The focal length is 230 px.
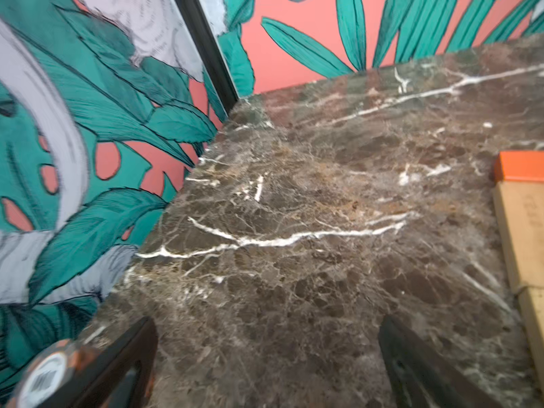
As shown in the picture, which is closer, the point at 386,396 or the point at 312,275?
the point at 386,396

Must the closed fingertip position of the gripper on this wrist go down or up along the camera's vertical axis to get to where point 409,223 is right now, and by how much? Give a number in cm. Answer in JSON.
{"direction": "up", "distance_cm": 3.4}

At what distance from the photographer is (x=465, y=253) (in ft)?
0.527

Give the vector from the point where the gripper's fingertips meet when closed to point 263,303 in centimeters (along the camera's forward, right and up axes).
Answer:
(8.7, -0.4, -2.5)

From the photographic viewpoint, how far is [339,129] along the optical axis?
29.5 centimetres

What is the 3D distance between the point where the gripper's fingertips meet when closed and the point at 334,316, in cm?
8.3

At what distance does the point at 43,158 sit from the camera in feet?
0.745

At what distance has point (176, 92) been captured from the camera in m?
0.386

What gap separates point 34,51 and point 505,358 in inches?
16.97

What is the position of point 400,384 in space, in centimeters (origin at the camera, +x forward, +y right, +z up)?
(8.5, 4.6, -6.0)

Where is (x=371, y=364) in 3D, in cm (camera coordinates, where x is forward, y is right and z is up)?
(13.9, 5.9, -8.9)

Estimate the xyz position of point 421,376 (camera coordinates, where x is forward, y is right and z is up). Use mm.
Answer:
(74, 46, -50)

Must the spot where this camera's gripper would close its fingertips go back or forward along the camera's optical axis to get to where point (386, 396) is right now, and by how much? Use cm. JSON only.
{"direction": "forward", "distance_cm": 3.3}

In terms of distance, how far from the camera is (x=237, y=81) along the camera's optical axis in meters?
0.477

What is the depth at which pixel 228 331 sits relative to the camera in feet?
0.583

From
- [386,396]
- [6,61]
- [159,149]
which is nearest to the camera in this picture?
[386,396]

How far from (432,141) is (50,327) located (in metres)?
0.435

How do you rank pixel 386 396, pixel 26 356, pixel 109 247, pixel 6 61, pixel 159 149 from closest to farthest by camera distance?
pixel 386 396
pixel 6 61
pixel 26 356
pixel 109 247
pixel 159 149

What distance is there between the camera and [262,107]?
0.406 metres

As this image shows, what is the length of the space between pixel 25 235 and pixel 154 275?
0.419 feet

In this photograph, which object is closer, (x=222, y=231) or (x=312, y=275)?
(x=312, y=275)

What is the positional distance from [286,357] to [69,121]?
31.1 cm

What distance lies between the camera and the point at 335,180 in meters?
0.241

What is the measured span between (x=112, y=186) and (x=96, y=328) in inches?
6.17

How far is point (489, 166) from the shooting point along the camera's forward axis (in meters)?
0.195

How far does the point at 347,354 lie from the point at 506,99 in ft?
0.923

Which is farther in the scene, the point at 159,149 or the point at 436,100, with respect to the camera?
the point at 159,149
